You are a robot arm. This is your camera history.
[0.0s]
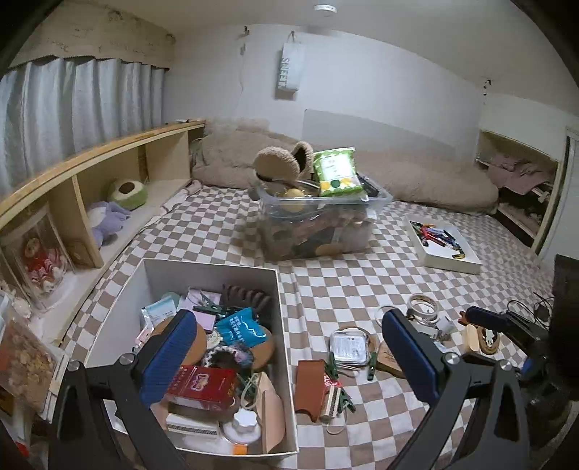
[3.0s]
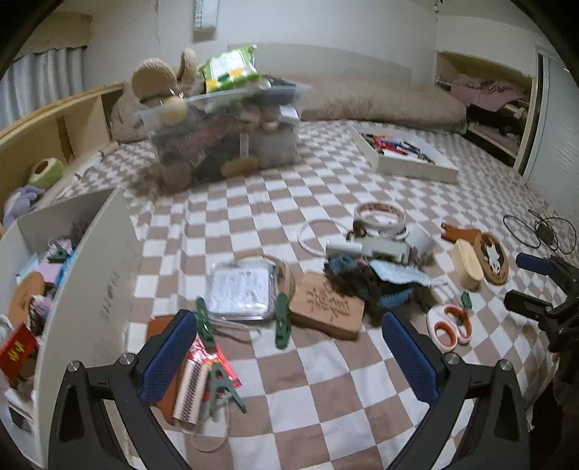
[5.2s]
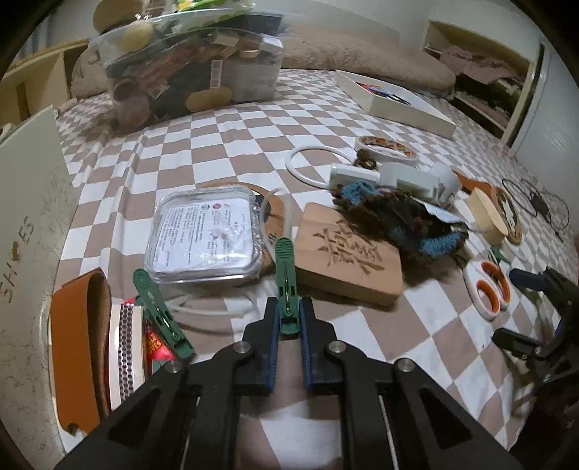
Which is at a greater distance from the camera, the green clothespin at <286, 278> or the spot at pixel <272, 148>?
spot at pixel <272, 148>
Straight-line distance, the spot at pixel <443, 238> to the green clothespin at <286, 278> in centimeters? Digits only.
11.8
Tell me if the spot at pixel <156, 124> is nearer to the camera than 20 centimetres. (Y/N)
N
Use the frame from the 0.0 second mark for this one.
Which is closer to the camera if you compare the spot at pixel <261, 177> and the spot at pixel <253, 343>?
spot at pixel <253, 343>
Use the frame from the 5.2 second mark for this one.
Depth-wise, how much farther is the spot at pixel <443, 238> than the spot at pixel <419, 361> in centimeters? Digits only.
2.6
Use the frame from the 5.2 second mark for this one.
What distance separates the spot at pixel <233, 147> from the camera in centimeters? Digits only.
23.5
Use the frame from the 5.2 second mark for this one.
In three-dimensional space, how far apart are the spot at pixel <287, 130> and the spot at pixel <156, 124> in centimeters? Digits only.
23.4
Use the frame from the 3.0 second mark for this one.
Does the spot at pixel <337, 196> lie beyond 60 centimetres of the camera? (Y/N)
N
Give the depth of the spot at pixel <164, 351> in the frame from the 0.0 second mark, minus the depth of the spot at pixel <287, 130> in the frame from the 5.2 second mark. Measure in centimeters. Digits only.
-19.9
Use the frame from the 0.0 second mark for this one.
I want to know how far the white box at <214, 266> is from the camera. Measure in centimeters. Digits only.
38.6
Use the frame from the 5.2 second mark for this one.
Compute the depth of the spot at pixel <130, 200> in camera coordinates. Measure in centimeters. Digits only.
16.8
